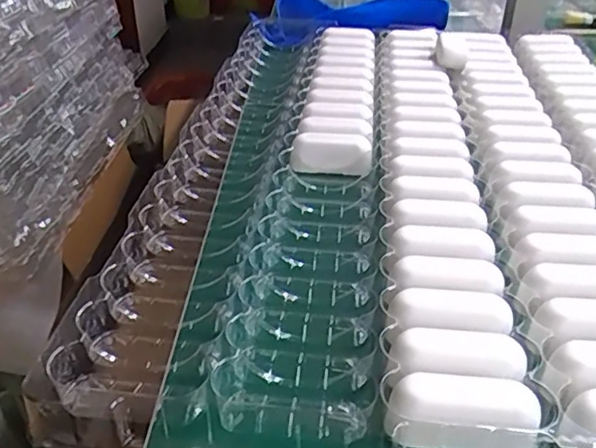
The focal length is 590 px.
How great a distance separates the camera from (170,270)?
1.193 ft

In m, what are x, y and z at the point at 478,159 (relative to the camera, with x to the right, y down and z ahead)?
(0.136, -0.048, 0.445)

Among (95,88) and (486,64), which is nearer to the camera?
(486,64)

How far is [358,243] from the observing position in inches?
15.30

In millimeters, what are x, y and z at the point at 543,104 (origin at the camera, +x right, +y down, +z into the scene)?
(215, -105, 520)

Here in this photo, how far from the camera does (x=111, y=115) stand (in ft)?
3.838

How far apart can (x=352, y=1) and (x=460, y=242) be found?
1.993 feet

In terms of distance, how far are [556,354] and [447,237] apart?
9.8 centimetres

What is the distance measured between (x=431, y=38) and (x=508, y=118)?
0.686ft

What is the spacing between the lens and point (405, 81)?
0.557 meters

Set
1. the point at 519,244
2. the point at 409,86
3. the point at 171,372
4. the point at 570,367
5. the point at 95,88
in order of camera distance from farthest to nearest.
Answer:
1. the point at 95,88
2. the point at 409,86
3. the point at 519,244
4. the point at 171,372
5. the point at 570,367

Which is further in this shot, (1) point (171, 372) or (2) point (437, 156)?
(2) point (437, 156)

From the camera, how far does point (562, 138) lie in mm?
466

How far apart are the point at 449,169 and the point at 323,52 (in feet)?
0.882

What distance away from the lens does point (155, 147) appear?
61.90 inches

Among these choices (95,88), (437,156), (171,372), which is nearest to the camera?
(171,372)

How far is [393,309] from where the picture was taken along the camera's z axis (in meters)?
0.305

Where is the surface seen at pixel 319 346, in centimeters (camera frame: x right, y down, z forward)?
(1.1, 6.4, 31.2)

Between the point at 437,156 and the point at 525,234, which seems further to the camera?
the point at 437,156

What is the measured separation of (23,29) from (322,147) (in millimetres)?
566

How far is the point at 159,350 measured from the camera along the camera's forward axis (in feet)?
1.035

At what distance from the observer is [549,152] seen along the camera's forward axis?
43.5cm

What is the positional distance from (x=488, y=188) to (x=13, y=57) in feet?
2.259
